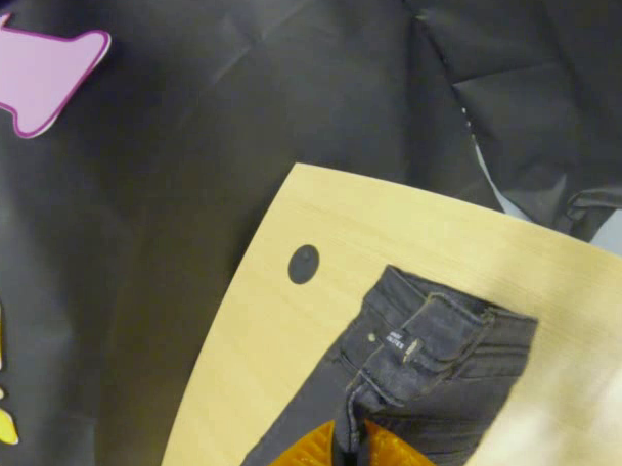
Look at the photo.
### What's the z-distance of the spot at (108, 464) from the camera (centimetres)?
It's roughly 41.1 cm from the lens.

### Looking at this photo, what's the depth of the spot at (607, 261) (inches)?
About 7.5 in.

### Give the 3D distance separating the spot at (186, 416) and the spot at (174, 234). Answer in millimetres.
My estimate is 392 mm.

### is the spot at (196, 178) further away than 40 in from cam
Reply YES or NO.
NO

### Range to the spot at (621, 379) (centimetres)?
Close to 13.7 cm.

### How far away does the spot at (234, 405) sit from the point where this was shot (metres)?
Roughly 0.422 m from the viewpoint.

